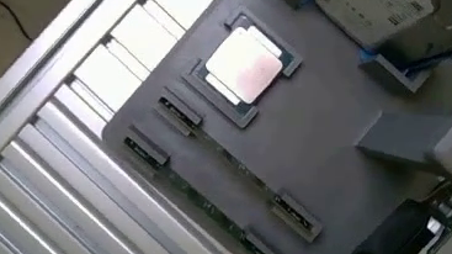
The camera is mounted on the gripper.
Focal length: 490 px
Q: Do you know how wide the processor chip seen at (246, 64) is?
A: Around 2 inches
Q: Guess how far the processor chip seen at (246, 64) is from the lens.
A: Around 13 inches
